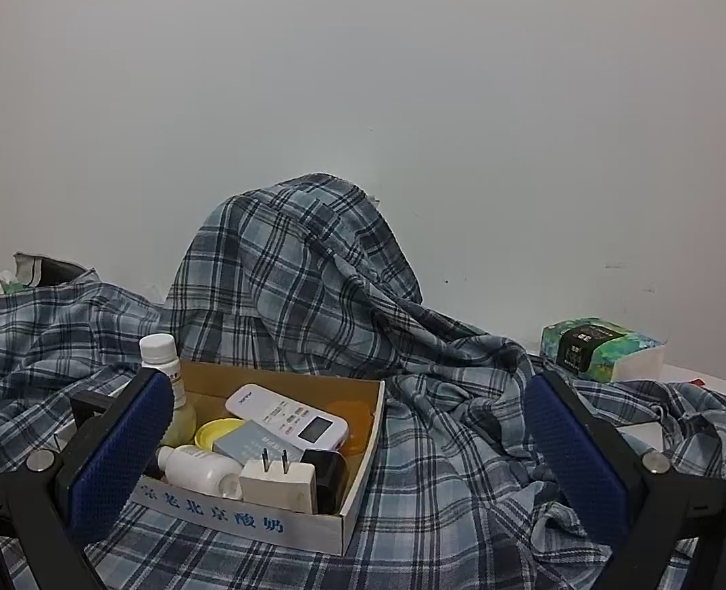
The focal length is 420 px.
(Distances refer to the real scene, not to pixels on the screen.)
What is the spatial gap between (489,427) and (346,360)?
0.545 feet

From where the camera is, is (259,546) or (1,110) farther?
(1,110)

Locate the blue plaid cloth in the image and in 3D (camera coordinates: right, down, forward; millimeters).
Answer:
(416,557), at (35, 169, 226)

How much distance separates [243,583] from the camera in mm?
199

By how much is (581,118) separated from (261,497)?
1.886ft

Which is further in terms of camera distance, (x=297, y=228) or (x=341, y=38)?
(x=341, y=38)

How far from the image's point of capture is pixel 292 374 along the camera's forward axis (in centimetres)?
40.3

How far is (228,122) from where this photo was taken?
0.54m

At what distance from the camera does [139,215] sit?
58.7 centimetres

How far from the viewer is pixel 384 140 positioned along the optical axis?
52.3 cm

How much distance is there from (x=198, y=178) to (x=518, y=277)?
481mm

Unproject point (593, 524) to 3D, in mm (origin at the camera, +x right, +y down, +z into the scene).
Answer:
(50, 51, 70)

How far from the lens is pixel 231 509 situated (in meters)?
0.23

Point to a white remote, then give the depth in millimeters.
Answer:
(288, 413), 348 millimeters

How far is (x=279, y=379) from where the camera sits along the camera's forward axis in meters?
0.41

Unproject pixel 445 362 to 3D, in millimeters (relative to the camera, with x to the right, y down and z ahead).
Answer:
(84, 70, 421)

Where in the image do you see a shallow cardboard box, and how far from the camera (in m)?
(240, 517), 0.229 m

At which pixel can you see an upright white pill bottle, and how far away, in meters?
(160,351), 0.296 meters

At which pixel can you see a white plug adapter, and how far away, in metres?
(278,483), 0.236 metres

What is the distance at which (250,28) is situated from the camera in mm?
495

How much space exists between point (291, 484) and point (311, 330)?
0.681 ft

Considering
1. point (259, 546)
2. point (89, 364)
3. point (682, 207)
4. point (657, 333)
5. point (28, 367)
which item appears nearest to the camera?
point (259, 546)

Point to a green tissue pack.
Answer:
(598, 348)
